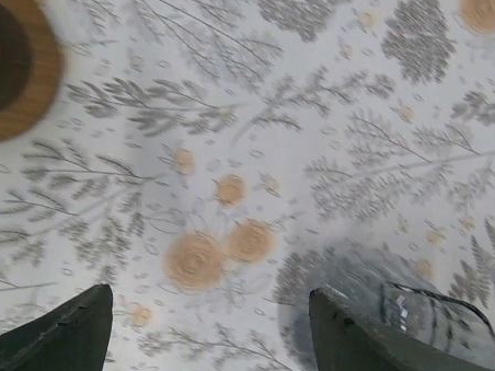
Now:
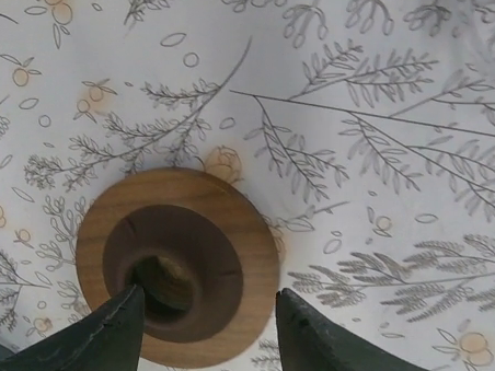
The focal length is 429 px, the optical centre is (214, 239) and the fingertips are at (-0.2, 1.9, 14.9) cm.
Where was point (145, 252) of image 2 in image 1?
out of view
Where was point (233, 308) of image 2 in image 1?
[19, 90]
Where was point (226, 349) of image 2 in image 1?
[4, 127]
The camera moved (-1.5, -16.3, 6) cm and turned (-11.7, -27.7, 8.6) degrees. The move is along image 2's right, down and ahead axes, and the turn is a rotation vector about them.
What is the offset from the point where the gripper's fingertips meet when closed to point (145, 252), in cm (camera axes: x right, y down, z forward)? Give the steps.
In image 1: out of view, so can't triangulate
Depth by eye ≈ 19.1 cm
Right of the camera = (x - centre x) · depth / focal length = (145 - 214) · 19.1 / 429 = -3.1 cm
Down from the camera = (y - centre y) · depth / focal length = (252 - 239) · 19.1 / 429 = 0.6 cm
Offset = (right, down, depth) - fingertips = (-3.1, 0.6, 19.1) - (-0.2, 1.9, 14.9) = (-2.9, -1.3, 4.2) cm
Between the fingers? no
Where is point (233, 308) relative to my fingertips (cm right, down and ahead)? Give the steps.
In image 1: (19, 90)
Lens distortion: small
Corrected for the turn = (19, 90) rotated by (11.7, 27.7, -8.6) degrees = (206, 20)
Shift in y = 20 - 308 = -288 px
Pixels from centre = 20 - 239 = -219 px
Depth = (focal length · move down - pixels from centre · move ahead) / shift = (429 · (-16.3) - (-219) · 6) / (-288) = (-6992.7 - (-1314)) / (-288) = -5678.7 / (-288) = 19.7 cm
Right of the camera = (x - centre x) · depth / focal length = (233 - 214) · 19.7 / 429 = 0.9 cm
Down from the camera = (y - centre y) · depth / focal length = (308 - 239) · 19.7 / 429 = 3.2 cm
Offset = (right, down, depth) - fingertips = (0.9, 3.2, 19.7) - (-0.2, 1.9, 14.9) = (1.1, 1.3, 4.8) cm
Between the fingers? no
